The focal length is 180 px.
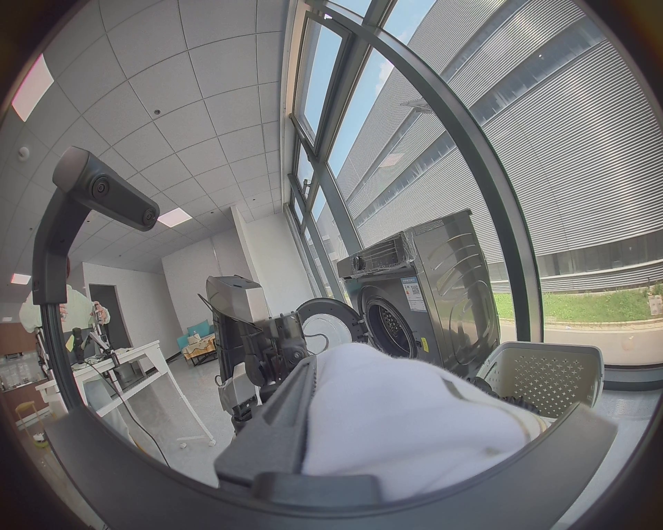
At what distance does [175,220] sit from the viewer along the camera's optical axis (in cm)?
329.9

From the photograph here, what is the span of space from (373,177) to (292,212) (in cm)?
429.9

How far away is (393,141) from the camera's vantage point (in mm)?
973

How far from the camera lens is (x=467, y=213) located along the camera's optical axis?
0.58m

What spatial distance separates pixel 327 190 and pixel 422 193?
1.32 m

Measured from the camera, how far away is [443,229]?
0.53 meters

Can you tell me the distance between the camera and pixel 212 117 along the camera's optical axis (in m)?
1.56

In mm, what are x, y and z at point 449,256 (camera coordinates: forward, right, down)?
(513, 378, -27)

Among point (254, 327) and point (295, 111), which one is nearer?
point (254, 327)

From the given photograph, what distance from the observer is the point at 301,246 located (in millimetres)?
5383

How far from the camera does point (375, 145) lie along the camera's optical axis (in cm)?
113.7

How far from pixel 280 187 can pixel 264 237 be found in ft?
5.93

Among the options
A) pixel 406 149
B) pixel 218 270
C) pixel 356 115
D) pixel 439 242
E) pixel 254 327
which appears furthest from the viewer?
pixel 218 270

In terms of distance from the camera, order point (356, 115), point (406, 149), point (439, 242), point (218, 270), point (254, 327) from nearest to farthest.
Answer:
1. point (254, 327)
2. point (439, 242)
3. point (406, 149)
4. point (356, 115)
5. point (218, 270)

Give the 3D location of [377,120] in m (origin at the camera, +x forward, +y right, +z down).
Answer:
(1.006, 0.314, -0.986)

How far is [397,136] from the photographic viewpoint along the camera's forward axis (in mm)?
918

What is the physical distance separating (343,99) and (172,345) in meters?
7.30

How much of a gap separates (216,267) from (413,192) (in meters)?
5.72

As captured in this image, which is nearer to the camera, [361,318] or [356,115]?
[361,318]

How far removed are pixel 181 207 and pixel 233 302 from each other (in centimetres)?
421.2

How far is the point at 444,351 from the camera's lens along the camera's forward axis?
45.8cm

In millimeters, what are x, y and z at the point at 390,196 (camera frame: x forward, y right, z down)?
(1225, 427, -494)

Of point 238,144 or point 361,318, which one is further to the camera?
point 238,144
